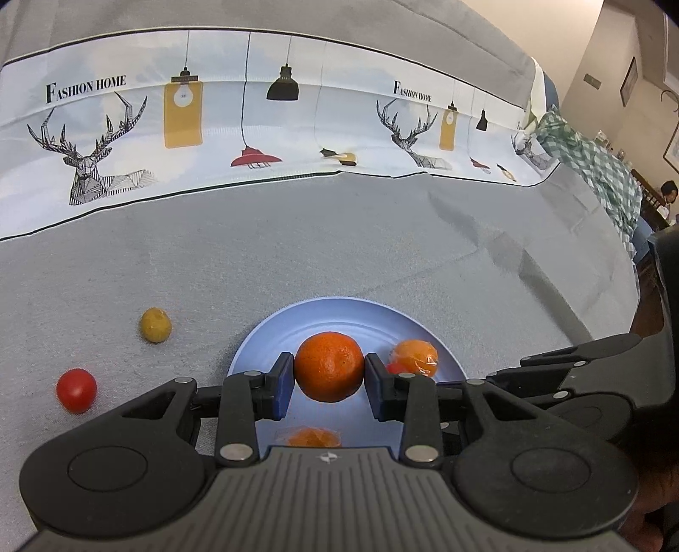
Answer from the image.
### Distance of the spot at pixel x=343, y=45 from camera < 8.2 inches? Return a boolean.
False

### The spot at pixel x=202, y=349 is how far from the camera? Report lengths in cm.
Approx. 24.1 centimeters.

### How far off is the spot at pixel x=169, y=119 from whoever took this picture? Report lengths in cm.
Approx. 39.1 centimeters.

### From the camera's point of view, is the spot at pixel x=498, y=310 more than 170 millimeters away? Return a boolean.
True

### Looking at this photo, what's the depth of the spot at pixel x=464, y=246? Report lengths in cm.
Approx. 44.9 centimeters.

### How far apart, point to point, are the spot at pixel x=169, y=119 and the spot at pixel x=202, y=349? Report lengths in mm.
Approx. 371 millimeters.

